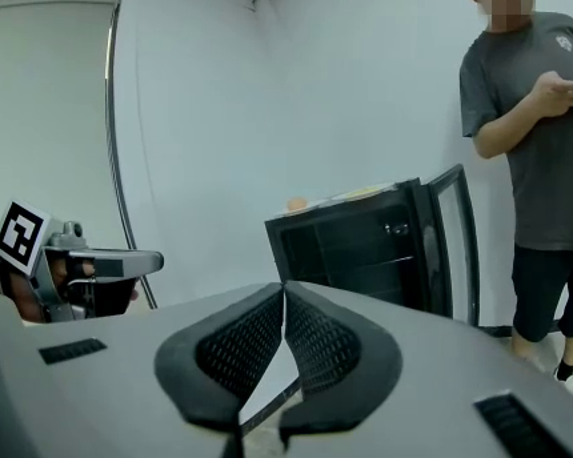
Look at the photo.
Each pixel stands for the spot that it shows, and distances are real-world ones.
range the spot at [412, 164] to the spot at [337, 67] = 78.7 centimetres
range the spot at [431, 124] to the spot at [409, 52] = 42.2 centimetres
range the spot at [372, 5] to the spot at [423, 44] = 43.4 centimetres
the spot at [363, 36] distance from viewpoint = 81.9 centimetres
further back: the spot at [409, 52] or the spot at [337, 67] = The spot at [337, 67]
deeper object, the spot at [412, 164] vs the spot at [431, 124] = The spot at [412, 164]
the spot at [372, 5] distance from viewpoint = 68.7 centimetres
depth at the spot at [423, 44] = 64.4 centimetres
